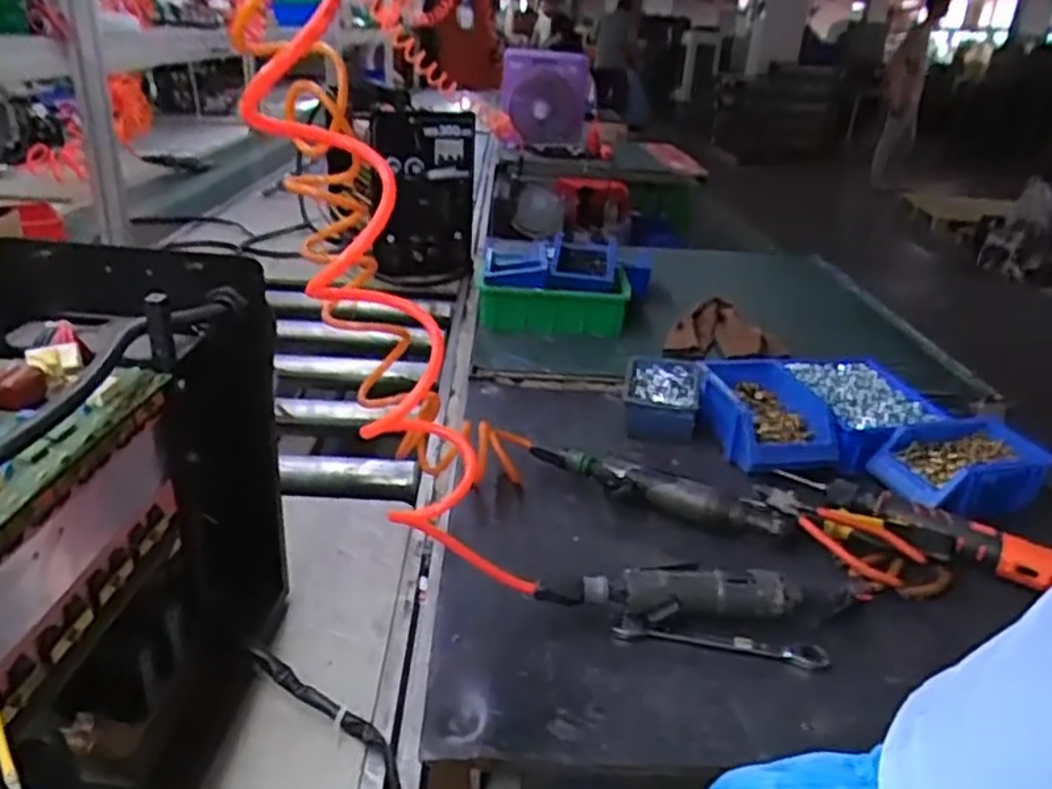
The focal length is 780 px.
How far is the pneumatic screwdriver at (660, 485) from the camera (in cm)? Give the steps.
Edges: (530, 447), (789, 533)
Real span across the line of sight: about 28.9 cm
Span in the image = sqrt((789 - 530)^2 + (533 - 447)^2) = 273 px
Distance from the camera = focal length * real span / span in the image = 780 * 28.9 / 273 = 82.6 cm
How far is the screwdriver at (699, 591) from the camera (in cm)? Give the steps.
Edges: (536, 593), (863, 591)
Real span across the line of sight: about 28.4 cm
Span in the image = sqrt((863 - 536)^2 + (593 - 591)^2) = 327 px
Distance from the camera = focal length * real span / span in the image = 780 * 28.4 / 327 = 67.7 cm
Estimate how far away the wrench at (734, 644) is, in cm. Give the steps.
Edges: (611, 628), (831, 662)
Real span across the line of sight: about 18.3 cm
Span in the image = sqrt((831 - 611)^2 + (662 - 628)^2) = 223 px
Distance from the camera = focal length * real span / span in the image = 780 * 18.3 / 223 = 64.0 cm
